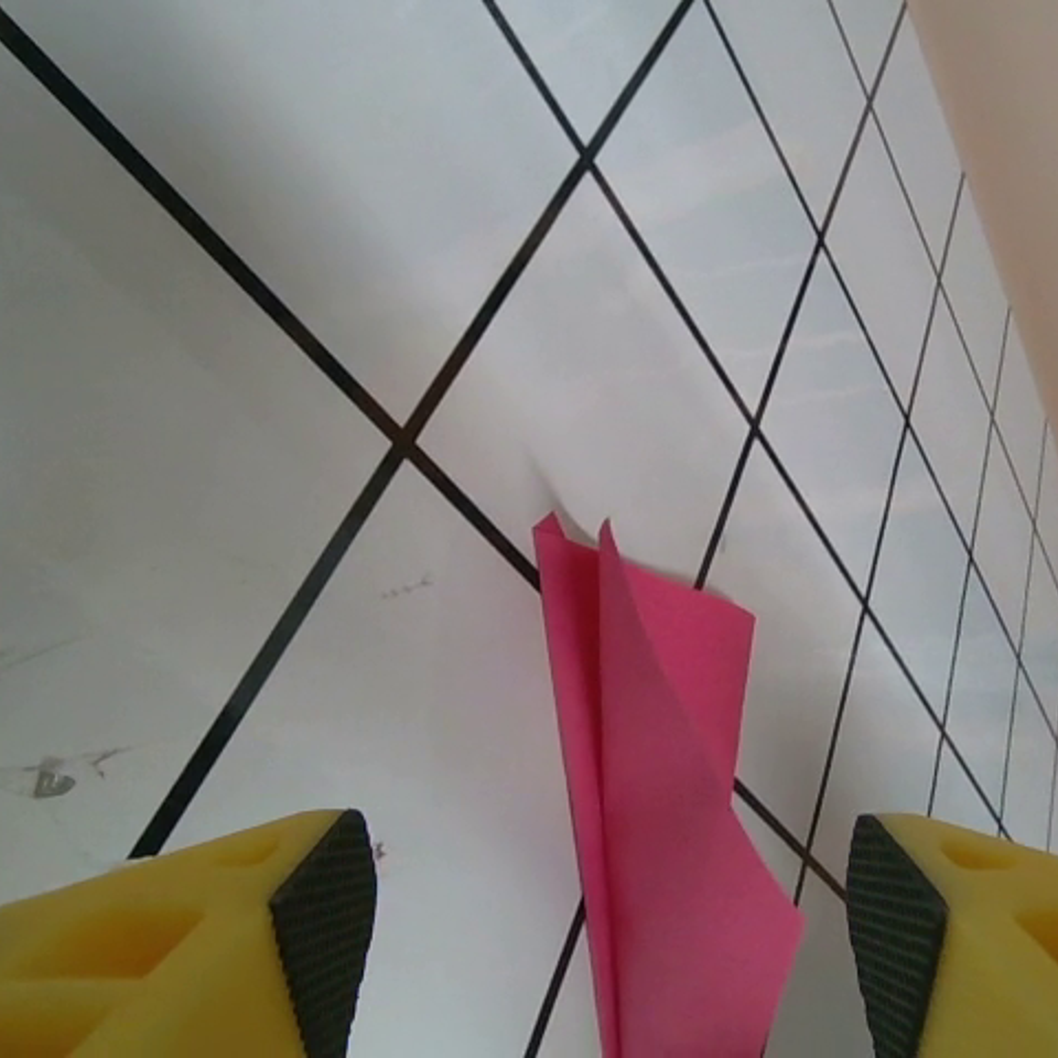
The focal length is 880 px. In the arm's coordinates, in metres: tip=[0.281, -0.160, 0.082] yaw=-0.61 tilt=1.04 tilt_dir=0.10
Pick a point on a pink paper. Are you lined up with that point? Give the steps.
Pink paper: at (693, 924)
Where the gripper would land if lowered vertically: (240, 786)
Offset right in the image ≈ 0.100 m
Offset up in the image ≈ -0.041 m
Image right, in the arm's axes = (cos(yaw), sin(yaw)) = (cos(-0.61), sin(-0.61)) = (0.820, -0.573)
Image up, in the arm's axes = (-sin(yaw), cos(yaw)) = (0.573, 0.820)
Move = offset right × image right + offset up × image up = 0.100 × (0.820, -0.573) + (-0.041) × (0.573, 0.820) = (0.059, -0.091) m
Target = tip + move = (0.281, -0.160) + (0.059, -0.091) = (0.340, -0.251) m
Distance to move = √(0.059² + (-0.091)²) = 0.108 m
Lined up (within 0.02 m)? 0.108 ≥ 0.02, so no
